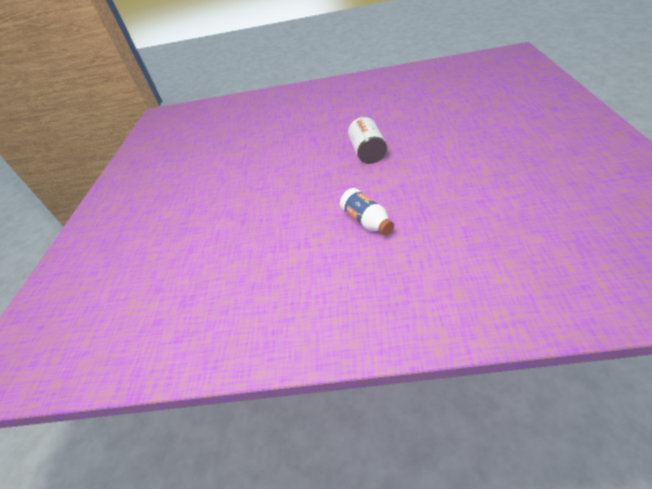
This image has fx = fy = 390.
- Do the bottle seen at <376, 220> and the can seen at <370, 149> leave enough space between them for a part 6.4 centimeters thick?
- Yes.
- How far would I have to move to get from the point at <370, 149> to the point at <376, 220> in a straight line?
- 24.6 centimeters.
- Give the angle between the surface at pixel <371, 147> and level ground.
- 90°.
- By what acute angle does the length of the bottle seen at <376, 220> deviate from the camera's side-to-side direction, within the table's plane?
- 56°.
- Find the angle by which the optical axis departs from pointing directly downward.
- 46°.
